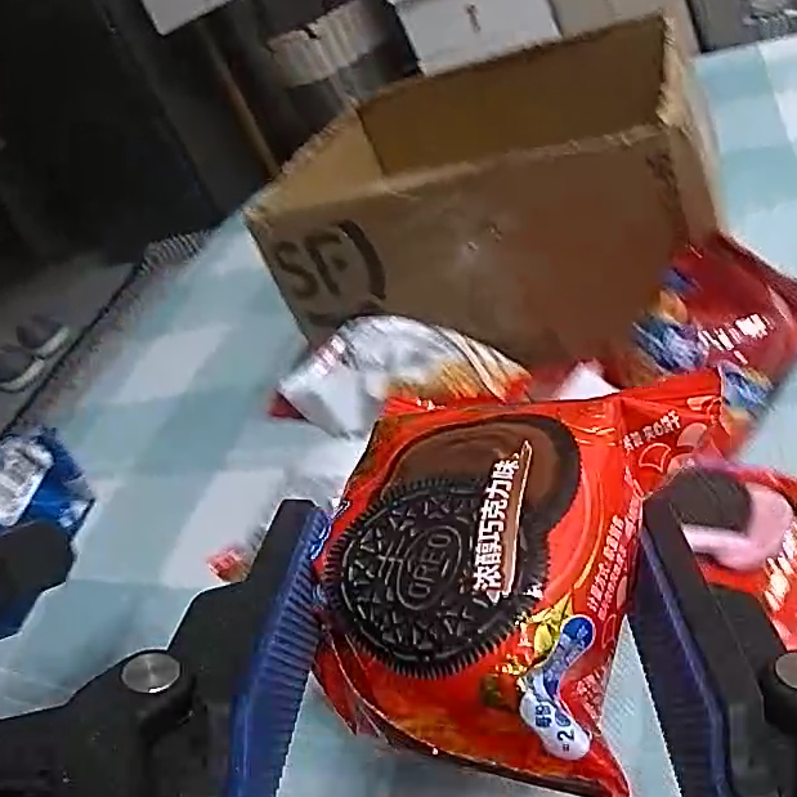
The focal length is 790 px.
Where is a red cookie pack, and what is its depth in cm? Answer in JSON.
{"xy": [475, 568], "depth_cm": 9.4}
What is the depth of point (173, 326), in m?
0.603
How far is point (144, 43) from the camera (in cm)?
211.9
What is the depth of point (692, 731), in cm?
7.4
